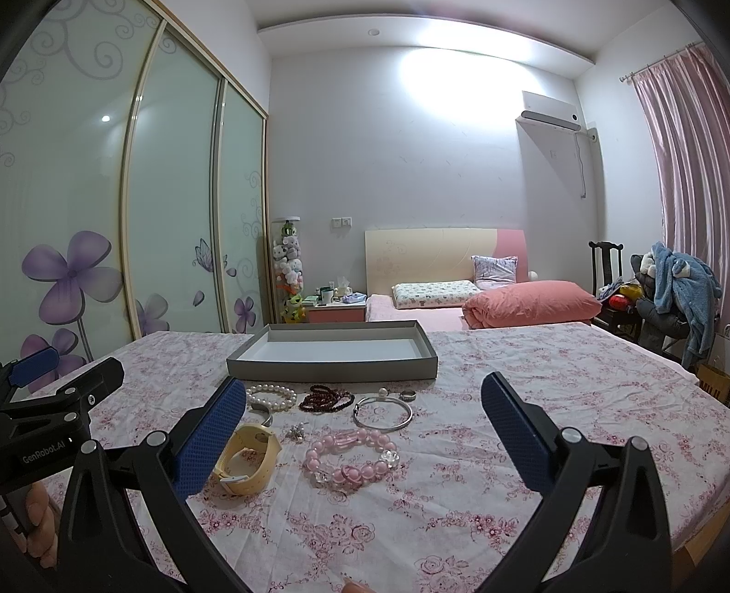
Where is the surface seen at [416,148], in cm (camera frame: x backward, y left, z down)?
(-226.5, -45.8, -131.6)

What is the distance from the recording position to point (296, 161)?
2.326m

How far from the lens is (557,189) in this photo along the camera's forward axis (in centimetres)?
223.6

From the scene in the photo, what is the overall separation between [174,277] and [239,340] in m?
0.934

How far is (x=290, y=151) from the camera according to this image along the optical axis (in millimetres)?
2310

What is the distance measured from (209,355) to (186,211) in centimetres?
117.7

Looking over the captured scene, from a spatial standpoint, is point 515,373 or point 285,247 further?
point 285,247

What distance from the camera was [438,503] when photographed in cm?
17.7

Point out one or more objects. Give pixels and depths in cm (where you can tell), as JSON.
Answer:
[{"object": "grey tray", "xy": [328, 369], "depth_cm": 39.5}, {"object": "tabletop", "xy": [572, 388], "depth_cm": 30.7}, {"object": "pink bead bracelet", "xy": [351, 461]}]

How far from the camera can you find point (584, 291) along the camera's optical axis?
1.180 m

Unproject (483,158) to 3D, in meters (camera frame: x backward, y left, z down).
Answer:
(-2.241, -1.091, -1.273)

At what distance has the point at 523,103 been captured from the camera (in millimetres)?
1964

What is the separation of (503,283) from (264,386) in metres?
2.219

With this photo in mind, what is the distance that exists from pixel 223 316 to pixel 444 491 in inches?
69.85

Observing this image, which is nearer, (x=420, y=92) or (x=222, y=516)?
(x=222, y=516)

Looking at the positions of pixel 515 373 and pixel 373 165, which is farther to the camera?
pixel 373 165

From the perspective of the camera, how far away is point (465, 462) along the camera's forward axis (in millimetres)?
221

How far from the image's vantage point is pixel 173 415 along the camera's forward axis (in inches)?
11.40
